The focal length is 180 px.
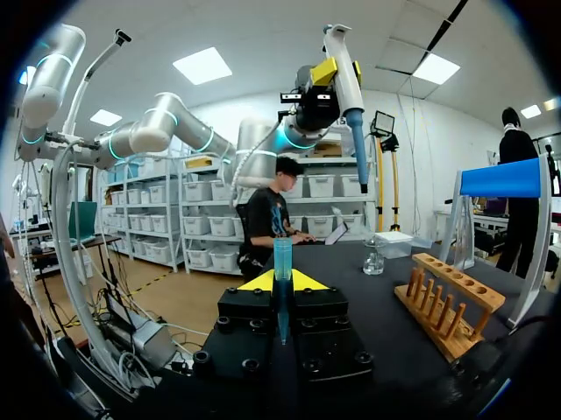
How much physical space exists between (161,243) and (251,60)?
2777mm

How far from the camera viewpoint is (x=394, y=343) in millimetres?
169

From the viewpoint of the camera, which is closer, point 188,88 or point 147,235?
point 188,88

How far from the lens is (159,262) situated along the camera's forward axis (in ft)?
7.080

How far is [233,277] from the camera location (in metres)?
2.103

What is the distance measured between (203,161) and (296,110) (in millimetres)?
2112

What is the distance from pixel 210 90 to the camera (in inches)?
89.25

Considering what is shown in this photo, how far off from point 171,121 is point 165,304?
5.547 ft

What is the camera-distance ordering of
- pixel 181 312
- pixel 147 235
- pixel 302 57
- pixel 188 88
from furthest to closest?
1. pixel 147 235
2. pixel 188 88
3. pixel 302 57
4. pixel 181 312

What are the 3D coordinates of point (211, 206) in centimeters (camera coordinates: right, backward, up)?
(-104.1, -252.7, -2.3)

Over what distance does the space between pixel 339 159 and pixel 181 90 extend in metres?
2.490

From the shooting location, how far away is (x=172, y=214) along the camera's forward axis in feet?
7.325

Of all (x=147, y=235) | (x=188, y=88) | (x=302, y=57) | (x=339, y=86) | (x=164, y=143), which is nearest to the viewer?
(x=339, y=86)

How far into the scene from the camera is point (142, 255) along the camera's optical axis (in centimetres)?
226.5

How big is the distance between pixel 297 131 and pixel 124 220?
338.4 cm

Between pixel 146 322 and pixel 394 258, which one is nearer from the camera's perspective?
pixel 394 258

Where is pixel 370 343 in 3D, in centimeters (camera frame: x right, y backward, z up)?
(12.3, -18.6, -19.8)

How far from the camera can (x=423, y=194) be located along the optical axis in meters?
2.205

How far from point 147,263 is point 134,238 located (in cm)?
58.3

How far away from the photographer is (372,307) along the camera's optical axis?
0.278 m

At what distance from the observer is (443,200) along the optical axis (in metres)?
2.161

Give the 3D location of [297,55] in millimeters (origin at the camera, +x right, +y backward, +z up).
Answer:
(160, -1657, 1759)

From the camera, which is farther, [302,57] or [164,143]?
[302,57]
